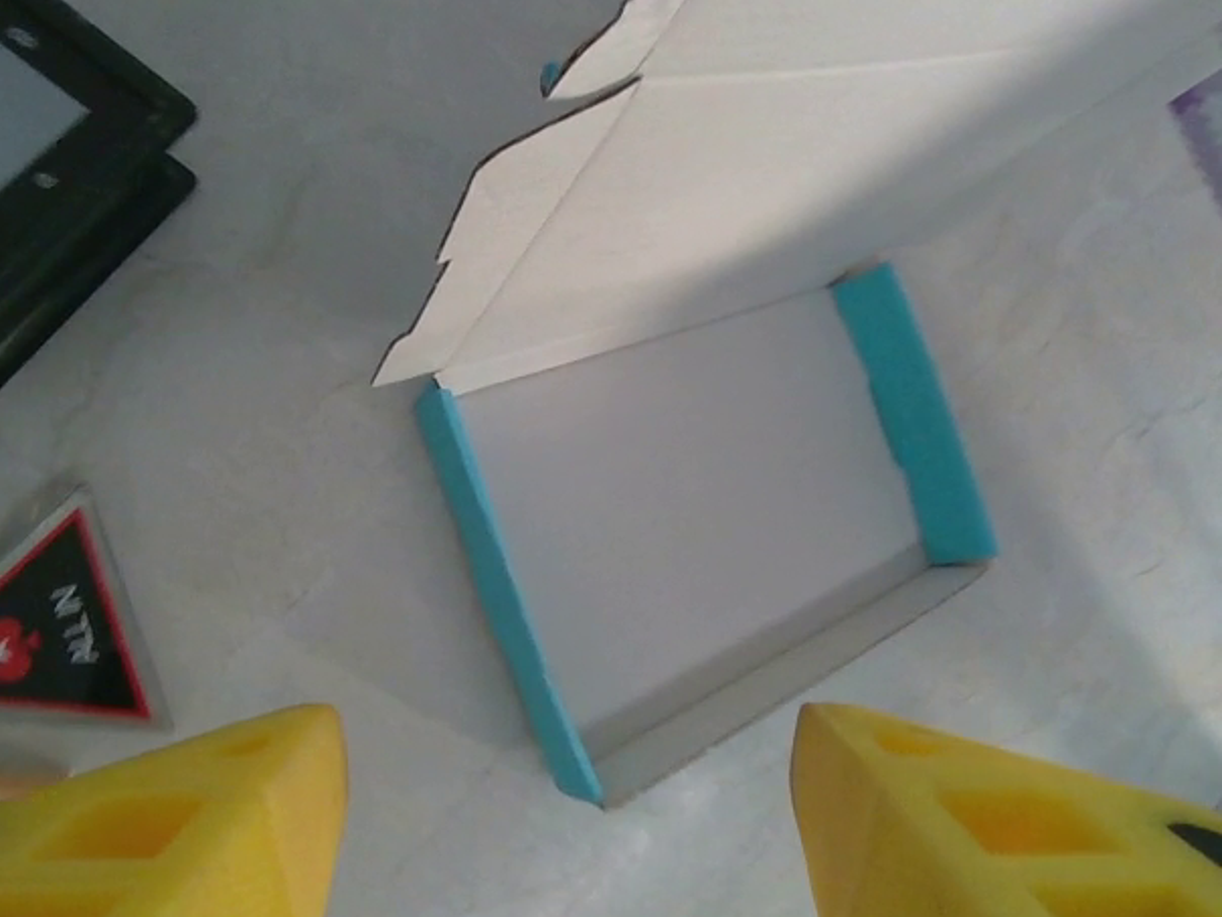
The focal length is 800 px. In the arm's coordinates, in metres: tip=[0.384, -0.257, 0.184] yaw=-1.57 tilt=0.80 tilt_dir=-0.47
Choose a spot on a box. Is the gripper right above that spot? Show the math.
Box: pixel (707, 509)
Where the gripper would land: (334, 686)
Offset right in the picture ≈ 0.133 m
Offset up in the picture ≈ 0.060 m
Picture right, in the arm's axes = (cos(yaw), sin(yaw)) = (cos(-1.57), sin(-1.57)) = (0.001, -1.000)
Picture up, in the arm's axes = (-sin(yaw), cos(yaw)) = (1.000, 0.001)
Move = offset right × picture right + offset up × picture up = 0.133 × (0.001, -1.000) + 0.060 × (1.000, 0.001) = (0.060, -0.133) m
Goal = tip + move = (0.384, -0.257) + (0.060, -0.133) = (0.444, -0.390) m
Length of the move = √(0.060² + (-0.133)²) = 0.146 m
Lined up (within 0.02 m)? 0.146 ≥ 0.02, so no
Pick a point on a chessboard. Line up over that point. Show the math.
Chessboard: pixel (9, 185)
Where the gripper would land: (334, 686)
Offset right in the picture ≈ -0.089 m
Offset up in the picture ≈ 0.116 m
Picture right, in the arm's axes = (cos(yaw), sin(yaw)) = (cos(-1.57), sin(-1.57)) = (0.001, -1.000)
Picture up, in the arm's axes = (-sin(yaw), cos(yaw)) = (1.000, 0.001)
Move = offset right × picture right + offset up × picture up = -0.089 × (0.001, -1.000) + 0.116 × (1.000, 0.001) = (0.116, 0.089) m
Goal = tip + move = (0.384, -0.257) + (0.116, 0.089) = (0.500, -0.168) m
Length of the move = √(0.116² + 0.089²) = 0.146 m
Lined up before the move (within 0.02 m)? 0.146 ≥ 0.02, so no
